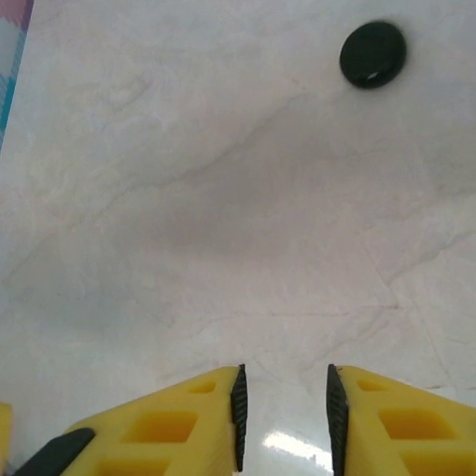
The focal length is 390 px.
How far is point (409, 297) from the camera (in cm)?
25.8
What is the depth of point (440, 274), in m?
0.25
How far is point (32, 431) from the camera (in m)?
0.45
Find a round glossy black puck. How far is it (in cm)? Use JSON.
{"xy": [374, 50], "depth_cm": 27.5}
